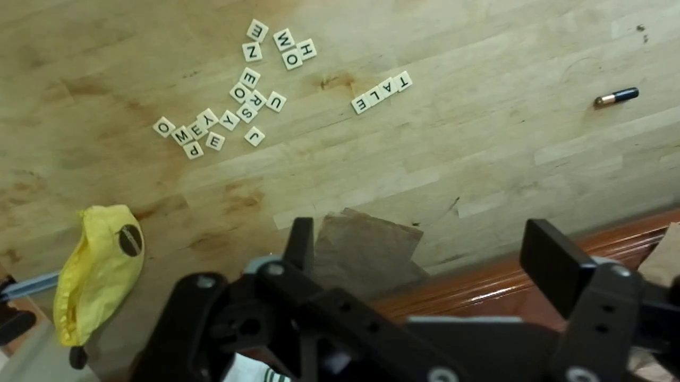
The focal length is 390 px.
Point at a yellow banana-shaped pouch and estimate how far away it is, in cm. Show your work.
Position in the image: (100, 270)
Endpoints: (63, 265), (132, 288)
Size in the image = √((132 − 63)² + (288 − 265)²) = 73 px
True size ≈ 9.4 cm
Depth = focal length × true size / size in the image = 390 × 9.4 / 73 = 50.2 cm
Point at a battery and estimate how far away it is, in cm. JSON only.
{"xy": [616, 97], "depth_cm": 49.8}
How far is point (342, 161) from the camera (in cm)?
50.6
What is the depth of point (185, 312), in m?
0.096
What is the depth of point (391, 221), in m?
0.554
